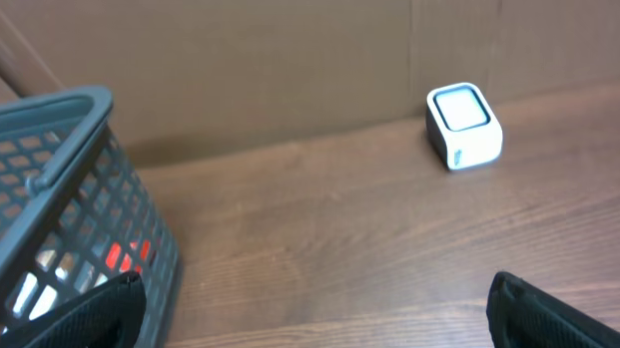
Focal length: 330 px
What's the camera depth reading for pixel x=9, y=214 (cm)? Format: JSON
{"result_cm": 45.9}
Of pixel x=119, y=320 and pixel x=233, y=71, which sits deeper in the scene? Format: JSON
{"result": "pixel x=233, y=71"}
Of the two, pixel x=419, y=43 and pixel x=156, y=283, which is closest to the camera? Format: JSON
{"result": "pixel x=156, y=283"}
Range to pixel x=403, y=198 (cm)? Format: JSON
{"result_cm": 51.8}
